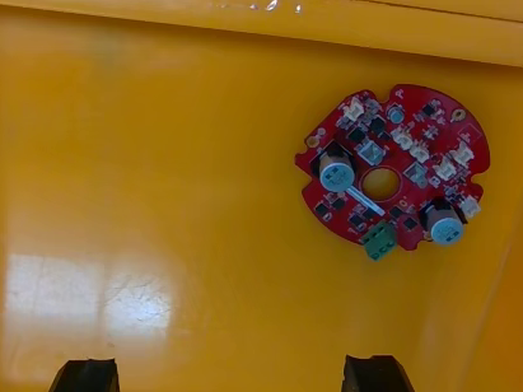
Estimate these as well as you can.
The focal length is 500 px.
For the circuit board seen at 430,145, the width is 4 inches.
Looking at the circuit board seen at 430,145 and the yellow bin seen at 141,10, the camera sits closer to the yellow bin.
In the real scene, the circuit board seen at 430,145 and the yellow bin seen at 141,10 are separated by 6 inches, point to point.
